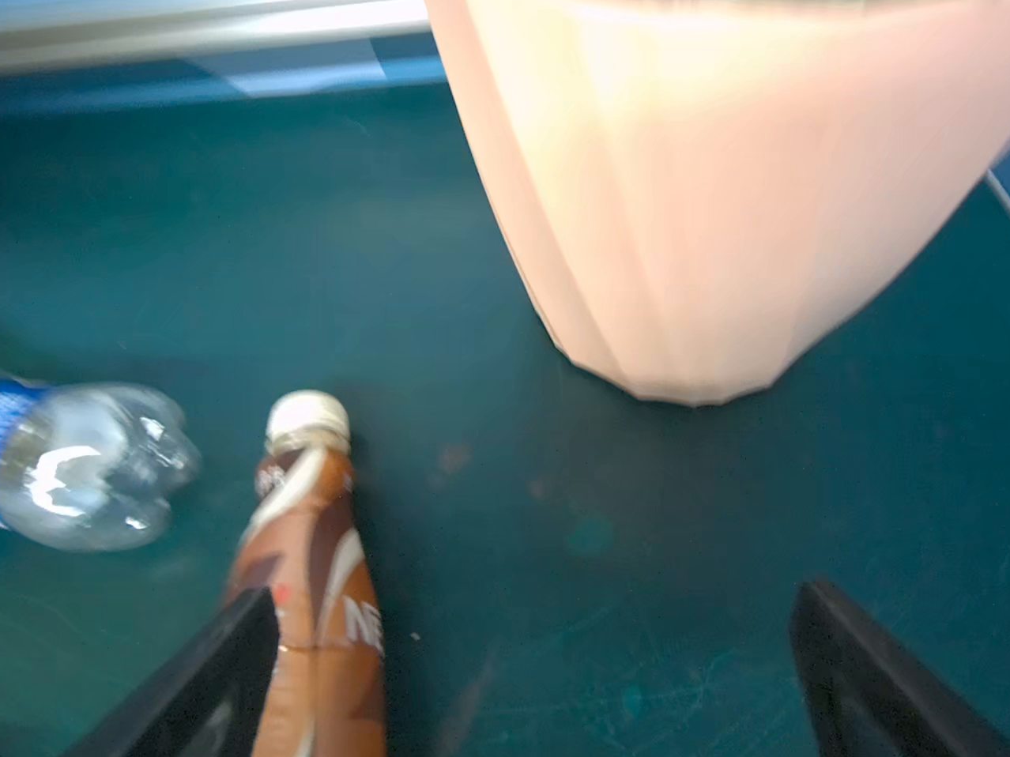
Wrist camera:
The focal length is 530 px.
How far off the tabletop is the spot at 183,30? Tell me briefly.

It's 7.5 cm up.

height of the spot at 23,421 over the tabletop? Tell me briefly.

It's 5.9 cm up.

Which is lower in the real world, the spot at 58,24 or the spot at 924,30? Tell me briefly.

The spot at 58,24 is lower.

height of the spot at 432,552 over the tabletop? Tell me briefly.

Its height is 0.0 cm.

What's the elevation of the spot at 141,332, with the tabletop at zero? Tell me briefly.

It's 0.0 cm up.

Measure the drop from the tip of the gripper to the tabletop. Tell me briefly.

The drop is 12.5 cm.

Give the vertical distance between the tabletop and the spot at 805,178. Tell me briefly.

It's 14.6 cm up.

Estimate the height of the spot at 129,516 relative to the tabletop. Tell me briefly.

It's 2.9 cm up.

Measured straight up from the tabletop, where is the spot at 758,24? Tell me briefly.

It's 18.0 cm up.

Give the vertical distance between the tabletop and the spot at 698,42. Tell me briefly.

It's 17.7 cm up.

